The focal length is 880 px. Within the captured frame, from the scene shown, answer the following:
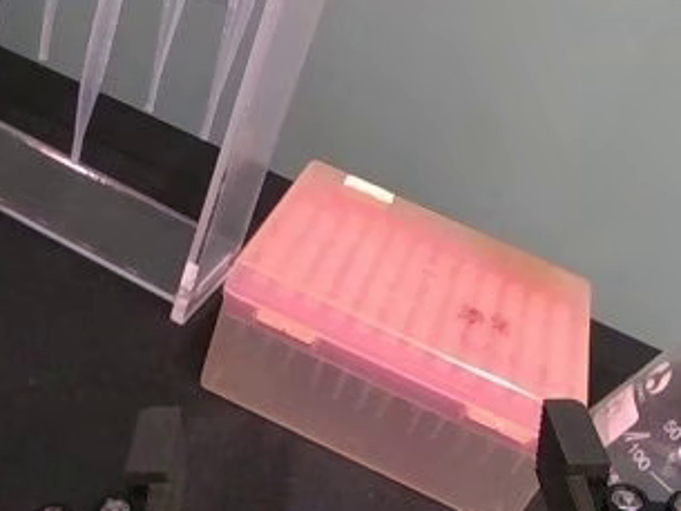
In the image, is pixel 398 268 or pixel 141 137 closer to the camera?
pixel 398 268

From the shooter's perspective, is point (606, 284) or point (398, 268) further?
point (606, 284)

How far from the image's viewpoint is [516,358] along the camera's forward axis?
277mm

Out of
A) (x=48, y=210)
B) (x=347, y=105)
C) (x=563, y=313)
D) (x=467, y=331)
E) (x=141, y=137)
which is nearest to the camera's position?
(x=467, y=331)

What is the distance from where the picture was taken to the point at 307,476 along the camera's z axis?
11.27 inches

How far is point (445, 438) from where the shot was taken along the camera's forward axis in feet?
0.92

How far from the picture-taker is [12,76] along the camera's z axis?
41.2cm

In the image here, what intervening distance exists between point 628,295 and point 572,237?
67mm

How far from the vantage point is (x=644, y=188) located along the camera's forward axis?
686mm

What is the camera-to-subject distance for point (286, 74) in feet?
0.94

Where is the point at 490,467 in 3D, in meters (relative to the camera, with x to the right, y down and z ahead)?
(0.045, 0.064, 0.281)

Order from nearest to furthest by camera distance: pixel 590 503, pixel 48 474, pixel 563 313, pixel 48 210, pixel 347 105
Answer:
pixel 590 503
pixel 48 474
pixel 563 313
pixel 48 210
pixel 347 105

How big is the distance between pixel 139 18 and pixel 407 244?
0.51 meters

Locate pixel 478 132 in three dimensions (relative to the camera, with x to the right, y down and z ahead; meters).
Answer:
(0.110, -0.099, 0.702)

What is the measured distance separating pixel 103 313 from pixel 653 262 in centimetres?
52.5

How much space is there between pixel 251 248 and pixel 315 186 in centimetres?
5.0

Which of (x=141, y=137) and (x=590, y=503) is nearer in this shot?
(x=590, y=503)

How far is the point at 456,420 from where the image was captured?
0.28 m

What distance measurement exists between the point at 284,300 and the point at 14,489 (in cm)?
9.3

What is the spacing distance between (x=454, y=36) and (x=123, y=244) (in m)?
0.41

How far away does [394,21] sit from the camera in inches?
26.51

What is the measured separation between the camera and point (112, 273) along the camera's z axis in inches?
12.88

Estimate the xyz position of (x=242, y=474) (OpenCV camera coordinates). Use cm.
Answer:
(-3.0, 6.6, 27.8)
